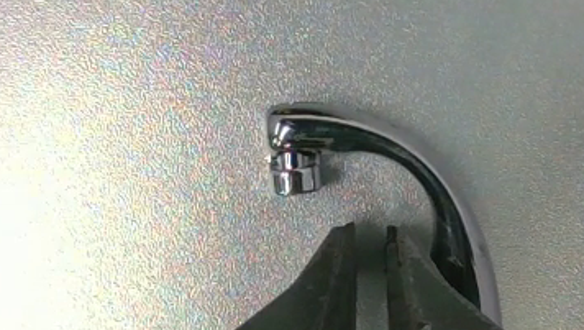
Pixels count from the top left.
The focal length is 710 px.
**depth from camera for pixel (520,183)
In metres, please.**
about 0.145 metres

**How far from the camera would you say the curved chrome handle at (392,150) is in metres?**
about 0.149 metres

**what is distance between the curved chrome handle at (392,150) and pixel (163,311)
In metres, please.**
about 0.061 metres

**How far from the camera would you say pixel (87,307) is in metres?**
about 0.160 metres

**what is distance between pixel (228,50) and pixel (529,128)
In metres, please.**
about 0.067 metres

